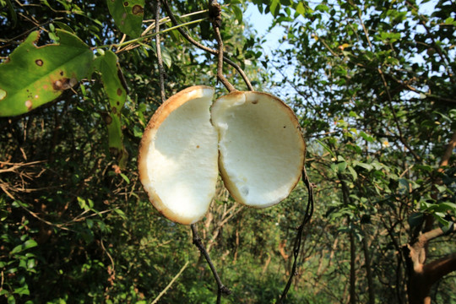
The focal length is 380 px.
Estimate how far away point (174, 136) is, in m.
0.28
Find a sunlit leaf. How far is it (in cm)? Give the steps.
Pixel: (114, 101)
Endpoints: (107, 51), (121, 167)
Apparent size = sqrt((121 - 107)**2 + (167 - 51)**2) = 117 px
Physical size ~ 7.6 cm
Distance from the camera = focal length * physical size / apparent size = 380 * 7.6 / 117 = 24.7 cm
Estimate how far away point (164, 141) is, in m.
0.27
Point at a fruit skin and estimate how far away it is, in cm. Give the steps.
Pixel: (151, 136)
Endpoints: (161, 212), (173, 95)
Apparent size = sqrt((173 - 161)**2 + (212 - 95)**2) = 118 px
Physical size ~ 7.6 cm
Distance from the camera = focal length * physical size / apparent size = 380 * 7.6 / 118 = 24.5 cm
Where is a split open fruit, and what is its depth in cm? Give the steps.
Pixel: (223, 146)
Endpoints: (138, 165), (302, 138)
Apparent size = sqrt((302 - 138)**2 + (165 - 138)**2) = 166 px
Physical size ~ 13.0 cm
Distance from the camera = focal length * physical size / apparent size = 380 * 13.0 / 166 = 29.8 cm
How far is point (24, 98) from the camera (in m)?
0.21
